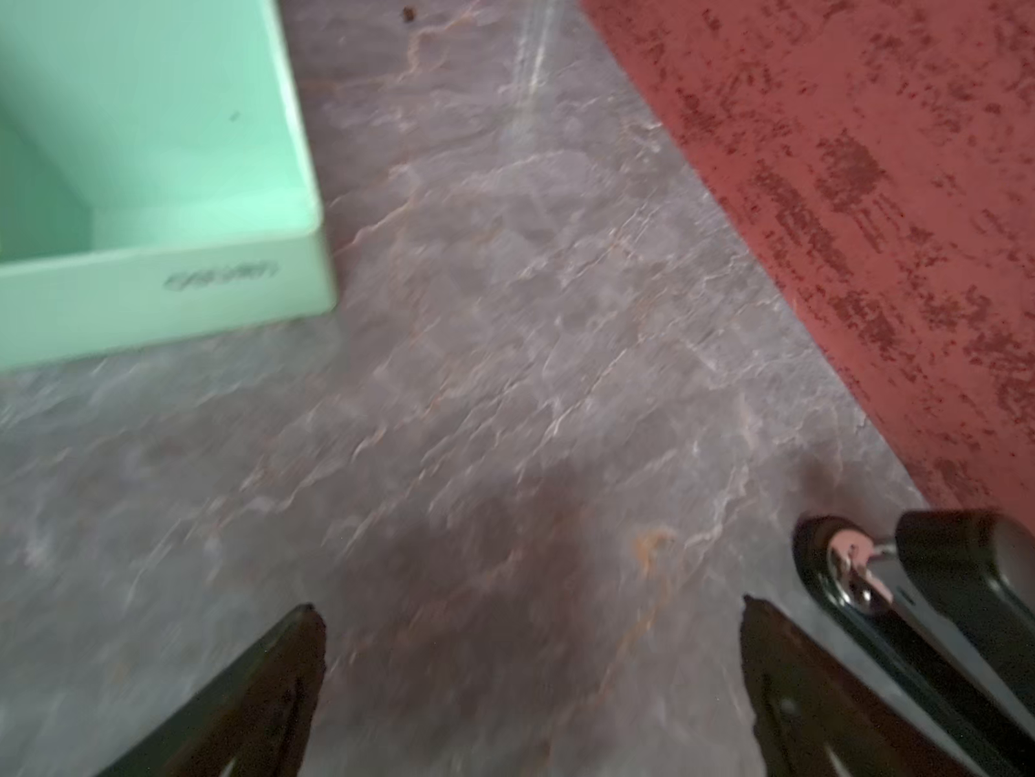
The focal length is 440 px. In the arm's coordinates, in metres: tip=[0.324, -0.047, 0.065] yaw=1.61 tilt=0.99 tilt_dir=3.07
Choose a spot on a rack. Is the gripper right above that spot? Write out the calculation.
Rack: pixel (113, 296)
Spot straight below the gripper: (496, 635)
Offset right in the picture ≈ -0.127 m
Offset up in the picture ≈ 0.083 m
Picture right, in the arm's axes = (cos(yaw), sin(yaw)) = (cos(1.61), sin(1.61)) = (-0.039, 0.999)
Picture up, in the arm's axes = (-sin(yaw), cos(yaw)) = (-0.999, -0.039)
Move = offset right × picture right + offset up × picture up = -0.127 × (-0.039, 0.999) + 0.083 × (-0.999, -0.039) = (-0.078, -0.130) m
Target = tip + move = (0.324, -0.047) + (-0.078, -0.130) = (0.246, -0.177) m
Length of the move = √((-0.078)² + (-0.130)²) = 0.152 m
Lined up (within 0.02 m)? 0.152 ≥ 0.02, so no
